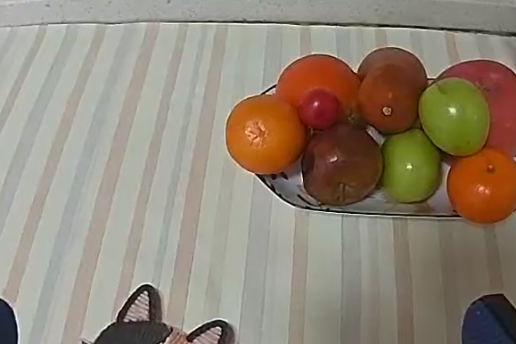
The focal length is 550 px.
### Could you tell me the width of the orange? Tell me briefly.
61 mm

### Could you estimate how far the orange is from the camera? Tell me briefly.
422 mm from the camera.

